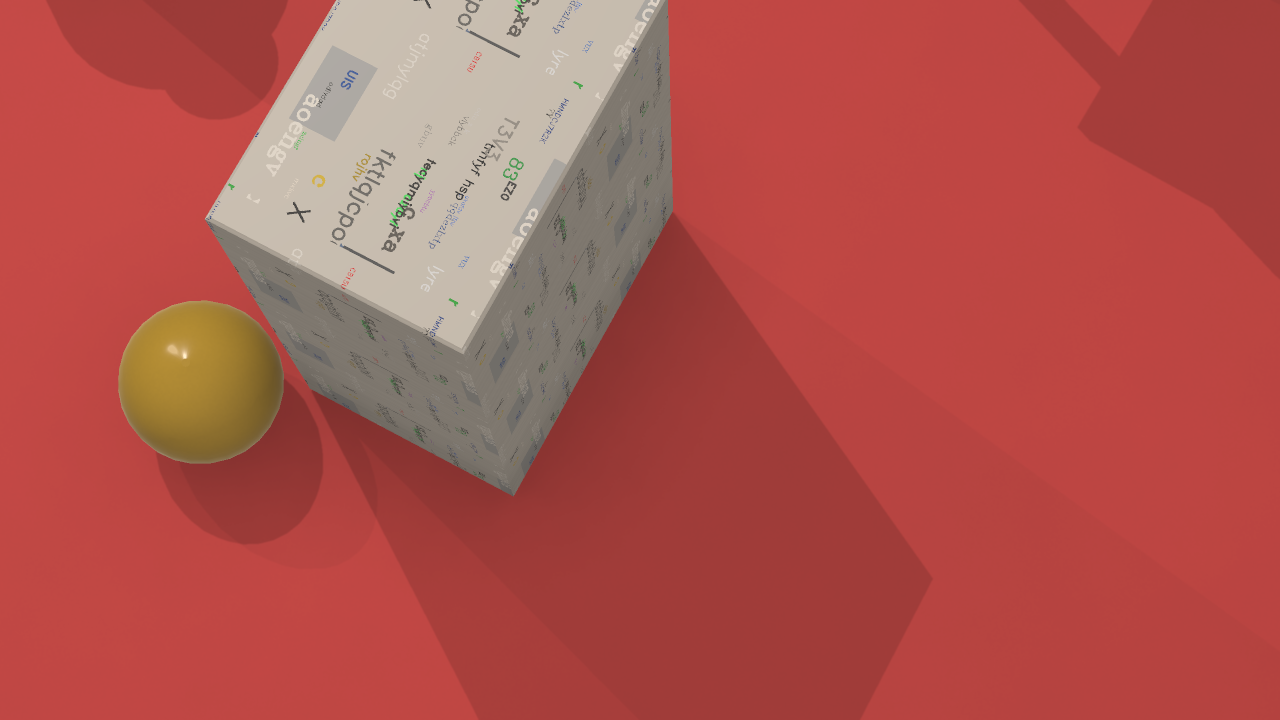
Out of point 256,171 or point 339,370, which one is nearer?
point 256,171

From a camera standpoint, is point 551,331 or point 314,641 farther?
point 314,641

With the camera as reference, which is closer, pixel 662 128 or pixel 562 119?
pixel 562 119

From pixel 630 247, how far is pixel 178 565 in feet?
0.484

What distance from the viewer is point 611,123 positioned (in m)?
0.570

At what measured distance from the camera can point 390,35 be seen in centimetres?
55.8

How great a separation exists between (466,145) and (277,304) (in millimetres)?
77

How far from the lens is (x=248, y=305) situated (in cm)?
70.8

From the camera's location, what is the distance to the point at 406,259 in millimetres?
546

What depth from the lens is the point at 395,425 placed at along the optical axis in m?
0.683

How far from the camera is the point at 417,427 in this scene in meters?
0.667

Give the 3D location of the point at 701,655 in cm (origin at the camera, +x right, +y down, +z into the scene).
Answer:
(1.6, 7.8, 68.2)

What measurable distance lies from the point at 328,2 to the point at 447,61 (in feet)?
0.597

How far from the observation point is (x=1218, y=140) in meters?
0.714

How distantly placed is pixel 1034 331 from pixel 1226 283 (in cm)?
5.4

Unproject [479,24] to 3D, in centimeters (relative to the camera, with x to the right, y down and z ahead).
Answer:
(-3.4, -7.2, 55.8)

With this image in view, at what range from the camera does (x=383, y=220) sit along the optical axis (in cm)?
54.8
